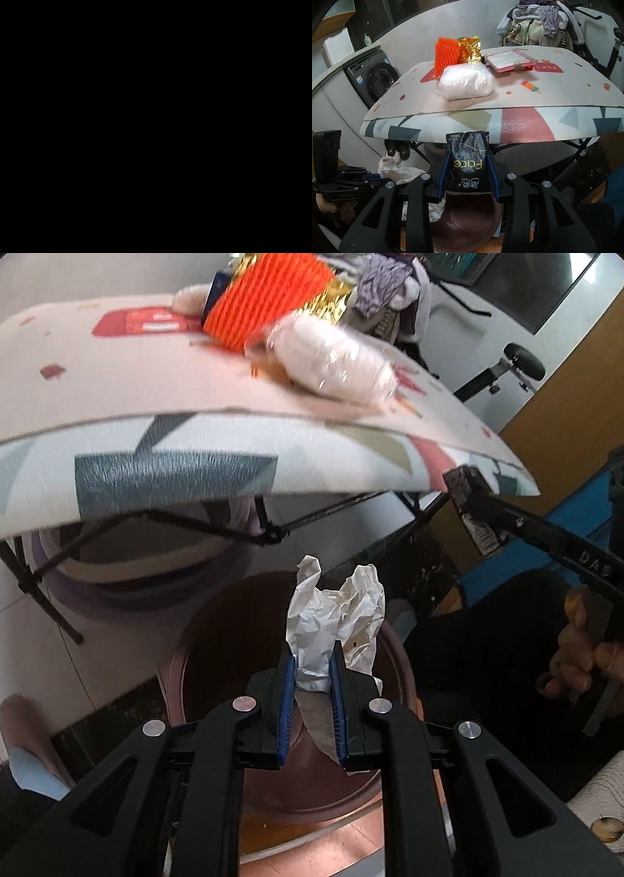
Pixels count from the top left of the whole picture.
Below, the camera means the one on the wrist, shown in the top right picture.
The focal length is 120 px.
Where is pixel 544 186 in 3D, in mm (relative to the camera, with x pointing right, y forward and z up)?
(52, 61, -42)

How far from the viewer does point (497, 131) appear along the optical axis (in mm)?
180

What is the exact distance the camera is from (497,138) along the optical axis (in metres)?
0.18

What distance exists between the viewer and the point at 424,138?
0.722ft

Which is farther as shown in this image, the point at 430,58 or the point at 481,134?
the point at 430,58

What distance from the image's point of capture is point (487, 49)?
20.85 inches

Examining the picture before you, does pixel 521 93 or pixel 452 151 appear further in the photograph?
pixel 521 93

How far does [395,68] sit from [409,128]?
4.552 ft

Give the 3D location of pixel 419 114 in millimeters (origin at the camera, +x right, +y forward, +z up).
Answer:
(-110, 259, 23)

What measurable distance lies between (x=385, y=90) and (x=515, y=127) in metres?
1.39

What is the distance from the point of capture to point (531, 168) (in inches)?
22.03

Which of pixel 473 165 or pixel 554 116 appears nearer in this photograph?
pixel 473 165

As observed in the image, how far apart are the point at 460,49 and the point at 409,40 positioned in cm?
117.2

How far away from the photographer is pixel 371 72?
76.0 centimetres

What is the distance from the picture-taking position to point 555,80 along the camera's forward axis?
219mm

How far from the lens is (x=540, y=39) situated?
53.4 cm

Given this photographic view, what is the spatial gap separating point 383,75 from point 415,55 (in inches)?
16.56
